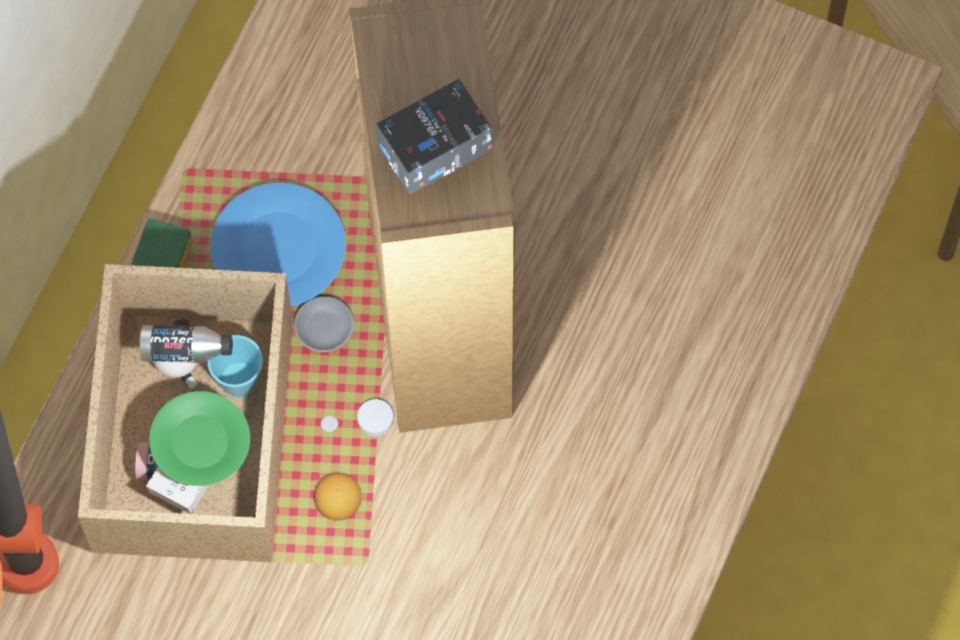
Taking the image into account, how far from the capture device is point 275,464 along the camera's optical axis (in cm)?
472.3

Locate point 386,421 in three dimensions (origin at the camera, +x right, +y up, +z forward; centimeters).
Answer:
(-13.6, -14.8, 480.9)

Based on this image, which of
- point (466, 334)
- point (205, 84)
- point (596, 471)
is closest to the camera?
point (466, 334)

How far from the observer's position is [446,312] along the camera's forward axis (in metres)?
4.39

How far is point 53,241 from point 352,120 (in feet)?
2.45

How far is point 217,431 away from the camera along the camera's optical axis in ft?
15.51

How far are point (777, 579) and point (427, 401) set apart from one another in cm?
91.5

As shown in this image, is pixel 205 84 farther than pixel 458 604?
Yes

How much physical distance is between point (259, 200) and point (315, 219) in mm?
89

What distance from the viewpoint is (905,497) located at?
5418mm

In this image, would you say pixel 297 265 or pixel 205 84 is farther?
pixel 205 84

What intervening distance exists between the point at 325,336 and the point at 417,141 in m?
0.81

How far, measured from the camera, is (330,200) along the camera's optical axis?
495.4cm

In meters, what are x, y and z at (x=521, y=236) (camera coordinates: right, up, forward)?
(0.062, 0.125, 4.932)

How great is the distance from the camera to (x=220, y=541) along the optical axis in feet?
15.32

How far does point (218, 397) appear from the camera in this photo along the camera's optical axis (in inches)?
186.21

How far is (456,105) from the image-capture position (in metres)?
4.13
